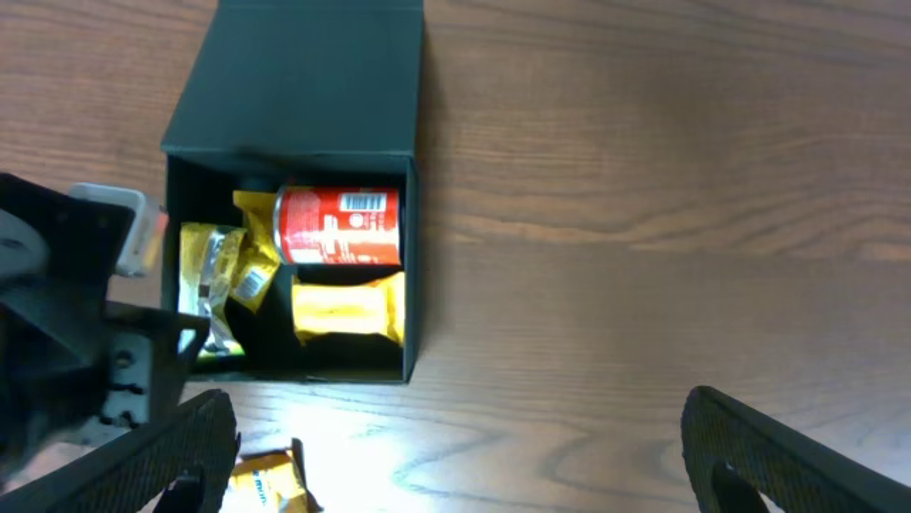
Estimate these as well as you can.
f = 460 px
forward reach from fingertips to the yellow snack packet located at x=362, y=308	27.3 cm
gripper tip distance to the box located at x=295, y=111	34.9 cm
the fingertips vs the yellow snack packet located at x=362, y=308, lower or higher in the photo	lower
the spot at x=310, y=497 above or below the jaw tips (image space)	below
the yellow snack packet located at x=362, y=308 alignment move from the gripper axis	7.9 cm to the left and 13.8 cm down
